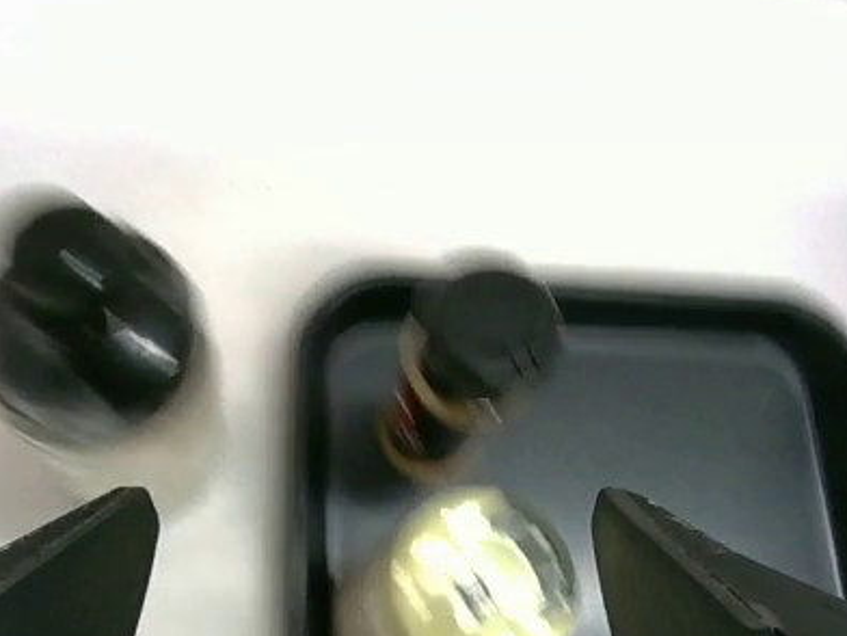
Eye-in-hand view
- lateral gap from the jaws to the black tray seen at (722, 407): 14.4 cm to the right.
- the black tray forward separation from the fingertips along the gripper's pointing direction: 14.8 cm.
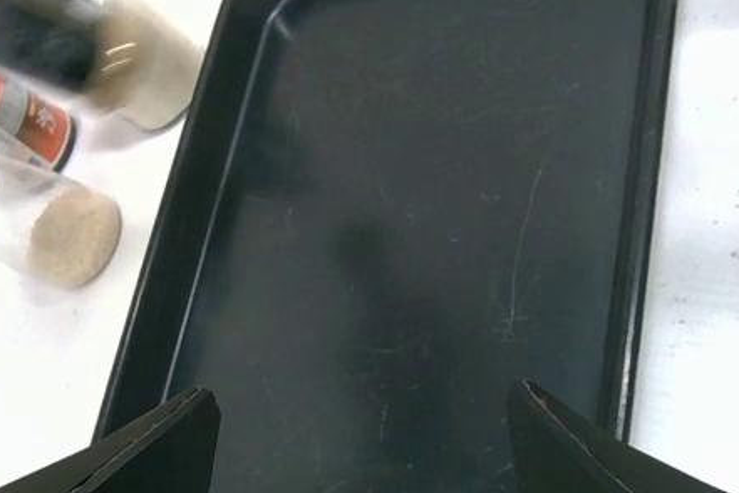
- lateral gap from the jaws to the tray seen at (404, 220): 1.5 cm to the right.
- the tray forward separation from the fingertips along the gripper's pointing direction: 13.7 cm.
